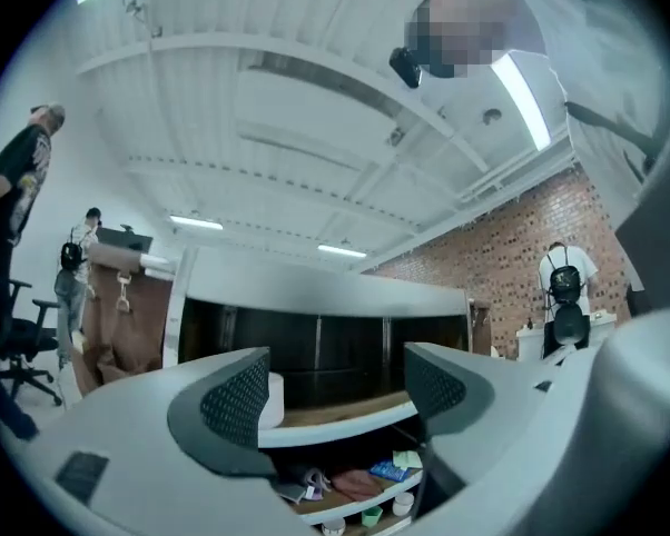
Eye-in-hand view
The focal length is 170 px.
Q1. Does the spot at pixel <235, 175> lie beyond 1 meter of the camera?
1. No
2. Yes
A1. 2

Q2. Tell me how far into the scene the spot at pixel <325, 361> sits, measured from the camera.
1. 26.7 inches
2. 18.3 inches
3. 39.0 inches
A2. 1

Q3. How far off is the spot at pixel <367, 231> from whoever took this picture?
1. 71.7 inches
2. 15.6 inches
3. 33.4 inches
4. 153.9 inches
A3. 4

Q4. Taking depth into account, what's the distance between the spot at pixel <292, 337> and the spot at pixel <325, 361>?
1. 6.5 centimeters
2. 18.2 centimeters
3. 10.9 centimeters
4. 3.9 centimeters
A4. 2

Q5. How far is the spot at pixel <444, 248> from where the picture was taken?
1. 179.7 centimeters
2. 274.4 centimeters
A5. 2

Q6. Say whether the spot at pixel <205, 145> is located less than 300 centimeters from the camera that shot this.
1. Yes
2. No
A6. 1

